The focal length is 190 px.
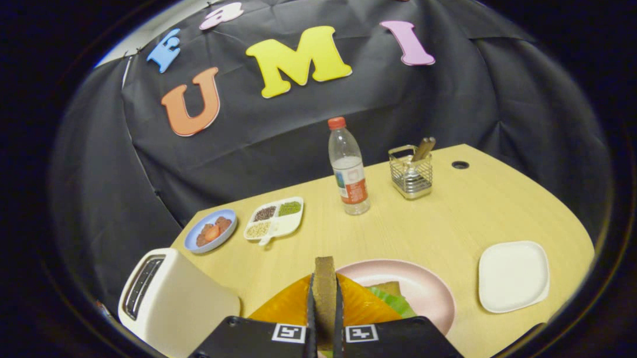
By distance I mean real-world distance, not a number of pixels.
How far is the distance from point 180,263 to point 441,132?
0.92 meters

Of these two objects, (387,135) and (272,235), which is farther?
(387,135)

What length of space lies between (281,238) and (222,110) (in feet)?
1.93

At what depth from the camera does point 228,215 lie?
0.51 m

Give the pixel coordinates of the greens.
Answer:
[392, 301]

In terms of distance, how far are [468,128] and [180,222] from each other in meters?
1.46

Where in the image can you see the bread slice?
(324, 291)

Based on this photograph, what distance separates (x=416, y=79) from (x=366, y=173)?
1.622 ft

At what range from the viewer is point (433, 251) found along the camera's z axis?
0.24 meters

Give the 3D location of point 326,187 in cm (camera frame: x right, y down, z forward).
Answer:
(2.2, 2.7, 55.0)

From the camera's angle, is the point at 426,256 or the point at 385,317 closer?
the point at 385,317

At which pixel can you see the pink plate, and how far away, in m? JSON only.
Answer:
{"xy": [429, 288], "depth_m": 0.171}

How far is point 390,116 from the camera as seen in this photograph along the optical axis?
25.45 inches

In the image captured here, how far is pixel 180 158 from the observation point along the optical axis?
646 mm

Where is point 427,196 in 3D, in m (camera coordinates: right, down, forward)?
(0.245, 0.042, 0.373)

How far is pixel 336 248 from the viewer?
31.4 cm

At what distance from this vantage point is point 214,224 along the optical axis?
483 mm

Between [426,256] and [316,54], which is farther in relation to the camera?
[316,54]

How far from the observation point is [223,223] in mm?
469

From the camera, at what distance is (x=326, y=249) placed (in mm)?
318
